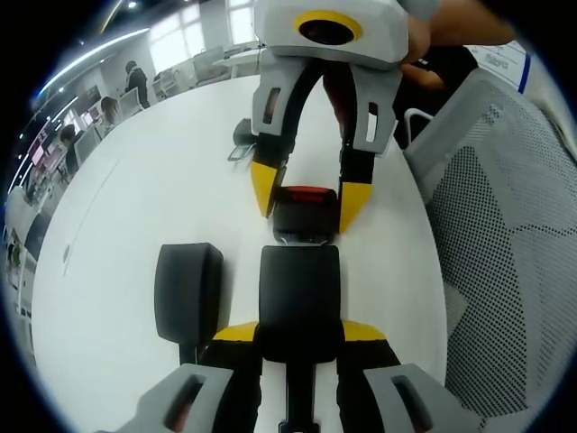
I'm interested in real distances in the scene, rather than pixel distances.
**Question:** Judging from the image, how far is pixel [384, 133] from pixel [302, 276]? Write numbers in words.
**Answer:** eleven centimetres

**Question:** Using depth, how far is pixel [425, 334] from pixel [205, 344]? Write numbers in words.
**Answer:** sixteen centimetres

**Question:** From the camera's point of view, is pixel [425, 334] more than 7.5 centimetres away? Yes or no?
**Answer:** yes

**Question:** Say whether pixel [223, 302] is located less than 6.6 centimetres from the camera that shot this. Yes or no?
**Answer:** no

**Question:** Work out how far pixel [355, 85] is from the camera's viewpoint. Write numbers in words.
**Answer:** ten centimetres

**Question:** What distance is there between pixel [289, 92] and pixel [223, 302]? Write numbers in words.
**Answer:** sixteen centimetres

